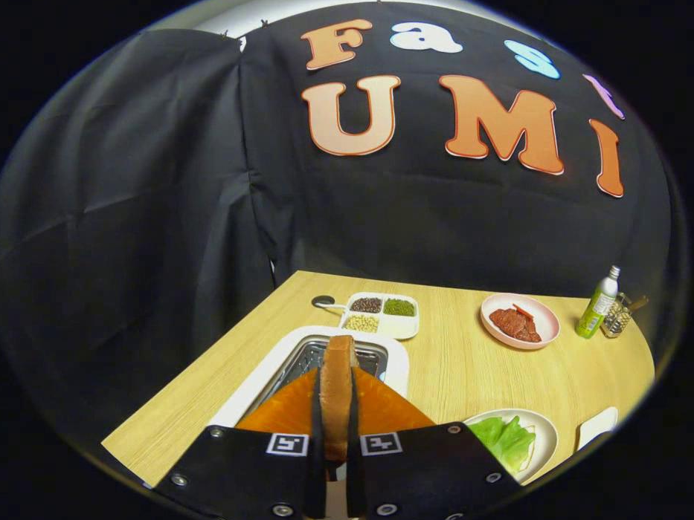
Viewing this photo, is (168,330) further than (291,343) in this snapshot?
Yes

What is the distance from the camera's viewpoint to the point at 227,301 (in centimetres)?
82.2

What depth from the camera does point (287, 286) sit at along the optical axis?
2.133ft

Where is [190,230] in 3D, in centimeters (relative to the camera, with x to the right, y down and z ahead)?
(-51.0, -11.7, 67.8)

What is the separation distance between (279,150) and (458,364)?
0.93 metres

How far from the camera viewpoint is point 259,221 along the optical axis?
0.89m

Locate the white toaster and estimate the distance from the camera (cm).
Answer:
[399, 361], 17.4 cm

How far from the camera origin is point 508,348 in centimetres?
38.0

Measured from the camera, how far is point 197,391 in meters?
0.28

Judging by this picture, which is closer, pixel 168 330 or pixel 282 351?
pixel 282 351

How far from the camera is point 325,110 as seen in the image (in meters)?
0.67

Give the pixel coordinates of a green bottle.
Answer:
[599,302]

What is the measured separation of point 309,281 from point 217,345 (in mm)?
340

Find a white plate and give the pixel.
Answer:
(545, 431)

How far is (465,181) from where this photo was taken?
0.61m

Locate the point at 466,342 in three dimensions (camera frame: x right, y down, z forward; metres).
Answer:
(0.239, 0.183, 0.418)

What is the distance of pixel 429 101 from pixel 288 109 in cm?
50.3

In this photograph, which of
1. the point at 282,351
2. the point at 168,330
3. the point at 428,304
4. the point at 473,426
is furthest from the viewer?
the point at 168,330

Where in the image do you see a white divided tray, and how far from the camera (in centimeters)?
(407,327), 45.0 centimeters

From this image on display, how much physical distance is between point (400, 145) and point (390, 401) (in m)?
0.73

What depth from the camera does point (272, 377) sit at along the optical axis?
0.16m

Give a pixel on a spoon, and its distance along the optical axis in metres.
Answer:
(323, 302), 0.560 metres
